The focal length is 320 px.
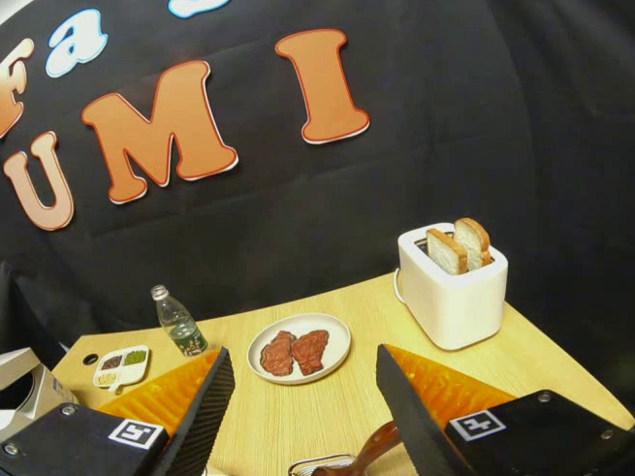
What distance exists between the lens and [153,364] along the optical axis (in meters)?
0.593

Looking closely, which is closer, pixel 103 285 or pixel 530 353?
pixel 530 353

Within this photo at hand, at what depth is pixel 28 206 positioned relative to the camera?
65.0 cm

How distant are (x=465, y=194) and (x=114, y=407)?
83.4 centimetres

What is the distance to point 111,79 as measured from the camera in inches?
21.77

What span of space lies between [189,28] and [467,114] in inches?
28.68

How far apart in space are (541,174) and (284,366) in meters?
0.834

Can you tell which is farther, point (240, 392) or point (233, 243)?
point (233, 243)

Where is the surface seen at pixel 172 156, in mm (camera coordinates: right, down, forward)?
(-339, -212, 651)

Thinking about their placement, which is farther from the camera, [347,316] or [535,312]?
[535,312]

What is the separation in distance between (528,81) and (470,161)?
327 millimetres

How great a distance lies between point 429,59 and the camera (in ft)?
2.005

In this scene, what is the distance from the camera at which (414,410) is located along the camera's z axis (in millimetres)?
92

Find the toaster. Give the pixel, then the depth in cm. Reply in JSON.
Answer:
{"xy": [451, 285], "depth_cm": 38.0}

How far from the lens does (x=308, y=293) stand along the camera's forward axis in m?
0.814

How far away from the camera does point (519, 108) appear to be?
0.657 m

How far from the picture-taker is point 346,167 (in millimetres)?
698

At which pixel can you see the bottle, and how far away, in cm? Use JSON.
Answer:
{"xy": [179, 321], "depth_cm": 50.8}

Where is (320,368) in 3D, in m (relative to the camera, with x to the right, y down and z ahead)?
(0.008, 0.251, 0.485)
